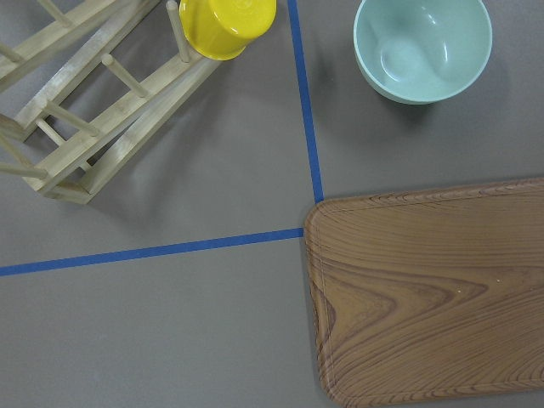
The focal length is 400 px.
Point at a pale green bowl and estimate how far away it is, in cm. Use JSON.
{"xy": [422, 46], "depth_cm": 43.6}
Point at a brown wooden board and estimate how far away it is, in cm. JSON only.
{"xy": [424, 288], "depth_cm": 41.2}
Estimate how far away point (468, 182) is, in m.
0.428
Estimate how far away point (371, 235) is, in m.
0.418
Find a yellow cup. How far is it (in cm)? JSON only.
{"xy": [228, 26], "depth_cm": 33.9}
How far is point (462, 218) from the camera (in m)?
0.416
